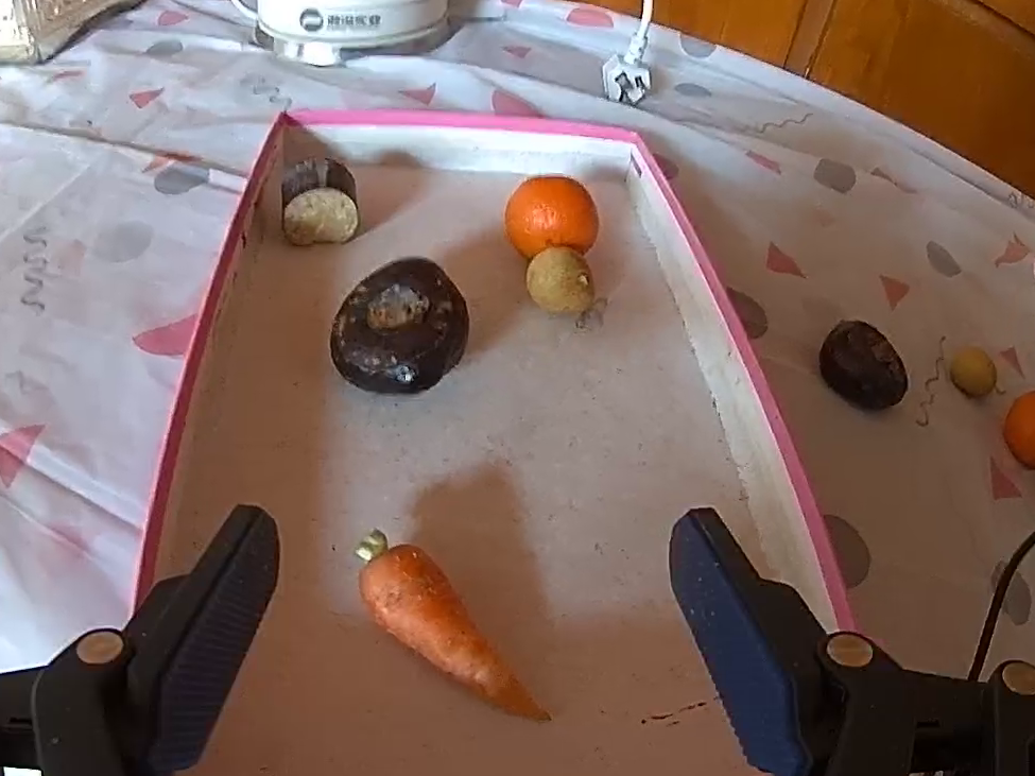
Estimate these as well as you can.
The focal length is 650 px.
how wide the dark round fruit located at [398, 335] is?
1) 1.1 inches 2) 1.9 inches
2)

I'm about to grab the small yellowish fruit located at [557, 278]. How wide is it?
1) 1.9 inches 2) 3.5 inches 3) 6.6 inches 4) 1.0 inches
4)

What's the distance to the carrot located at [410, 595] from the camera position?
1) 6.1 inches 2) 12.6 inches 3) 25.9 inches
1)

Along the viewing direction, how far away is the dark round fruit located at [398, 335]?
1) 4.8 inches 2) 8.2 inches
2)

